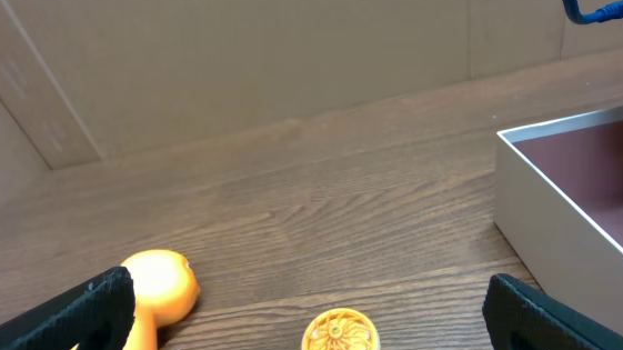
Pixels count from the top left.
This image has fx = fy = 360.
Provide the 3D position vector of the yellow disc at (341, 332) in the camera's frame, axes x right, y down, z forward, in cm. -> 1.9, 11.5, 23.7
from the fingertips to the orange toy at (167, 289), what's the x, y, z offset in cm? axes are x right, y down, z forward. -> -11.3, 6.9, 18.4
